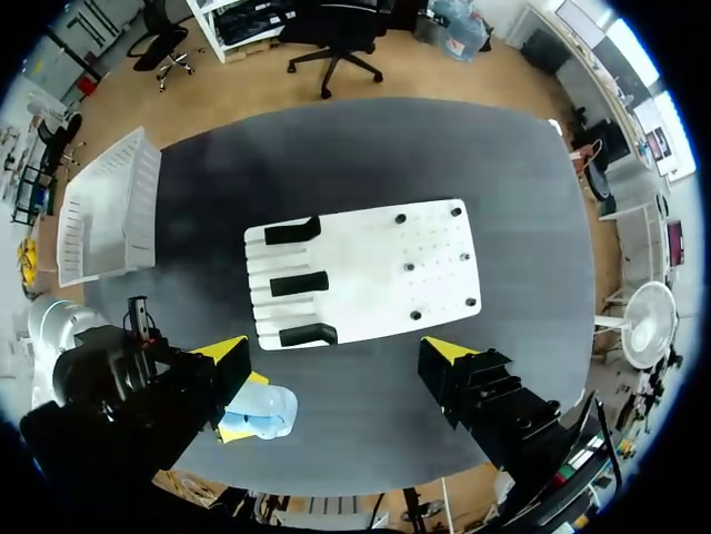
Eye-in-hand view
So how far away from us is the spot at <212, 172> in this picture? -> About 30.3 centimetres
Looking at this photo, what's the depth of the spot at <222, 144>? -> About 30.7 centimetres
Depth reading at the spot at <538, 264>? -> About 28.6 centimetres
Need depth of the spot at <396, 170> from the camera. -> About 29.8 centimetres
